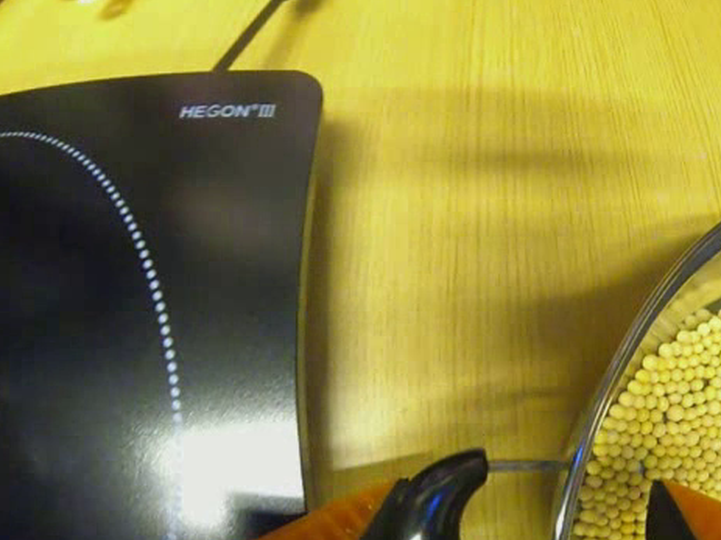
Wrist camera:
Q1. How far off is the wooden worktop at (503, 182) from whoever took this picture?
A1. 20.5 centimetres

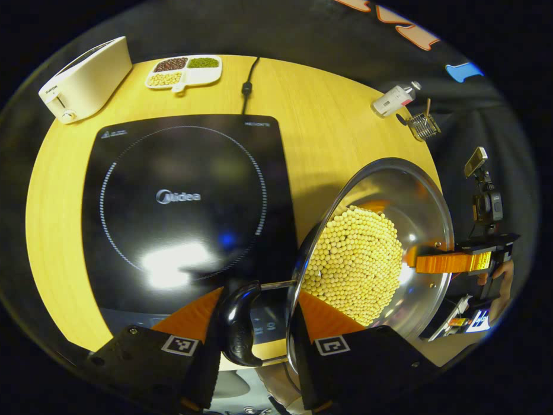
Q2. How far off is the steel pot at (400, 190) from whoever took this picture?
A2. 18.4 centimetres

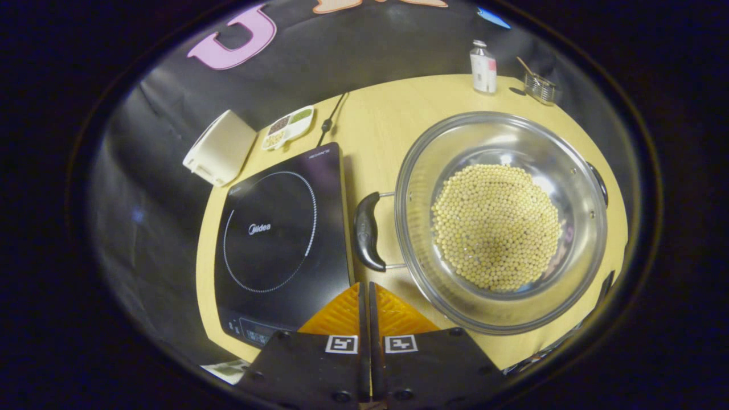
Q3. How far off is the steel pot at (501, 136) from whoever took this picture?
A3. 18.0 centimetres

